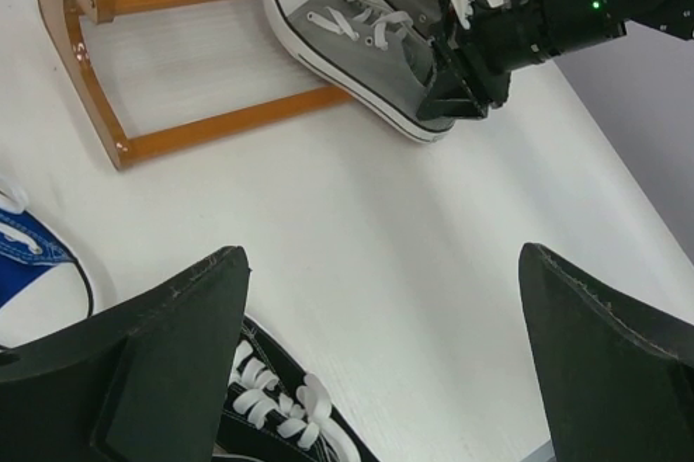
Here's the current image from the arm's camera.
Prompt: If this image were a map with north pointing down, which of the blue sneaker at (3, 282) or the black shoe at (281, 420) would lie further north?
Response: The black shoe

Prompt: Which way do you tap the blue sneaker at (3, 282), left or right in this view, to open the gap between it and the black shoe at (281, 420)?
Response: Left

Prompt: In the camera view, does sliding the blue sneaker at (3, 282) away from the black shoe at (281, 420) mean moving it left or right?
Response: Left

